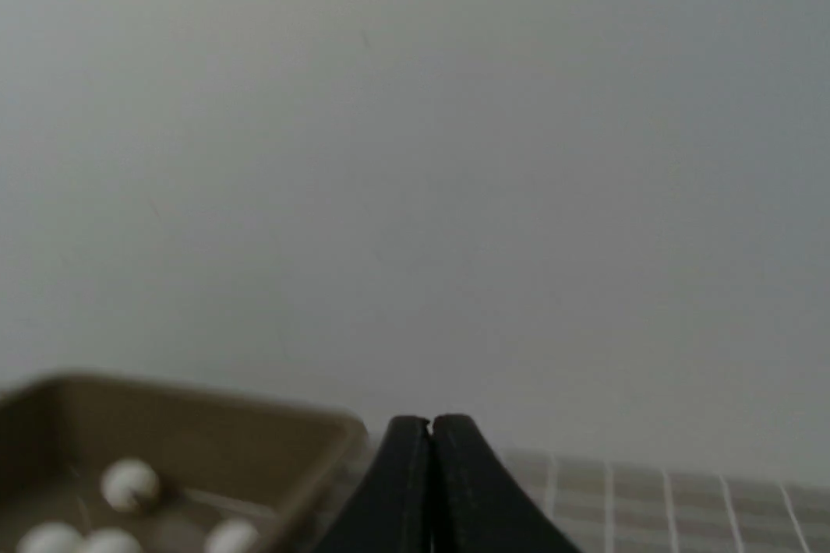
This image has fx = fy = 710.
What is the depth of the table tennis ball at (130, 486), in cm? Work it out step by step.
Physical size ≈ 4.2 cm
Edges: (130, 459), (130, 512)
Apparent size = 512 - 459 = 53 px
Depth = focal length * physical size / apparent size = 710 * 4.2 / 53 = 56.3 cm
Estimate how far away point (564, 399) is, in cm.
61.8
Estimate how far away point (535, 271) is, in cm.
58.4
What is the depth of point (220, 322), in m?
0.670
